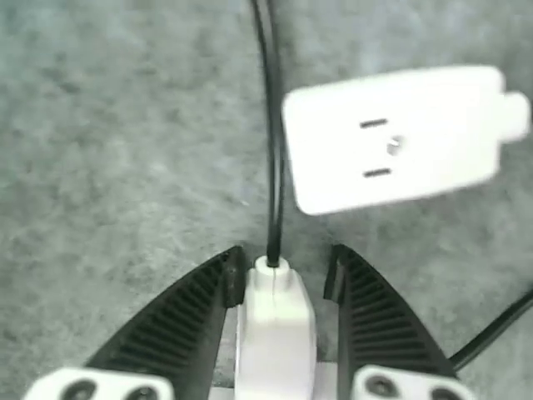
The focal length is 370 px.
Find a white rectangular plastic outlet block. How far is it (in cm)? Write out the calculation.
Location: (404, 135)
Edges: (399, 72), (420, 197)
Size in pixels = √((420 - 399)² + (197 - 72)²) = 127 px
Real size ≈ 4.4 cm
Depth = focal length · real size / size in pixels = 370 · 4.4 / 127 = 12.8 cm
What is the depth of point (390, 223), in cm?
14.4
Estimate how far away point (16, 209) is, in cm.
13.8
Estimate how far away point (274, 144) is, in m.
0.126
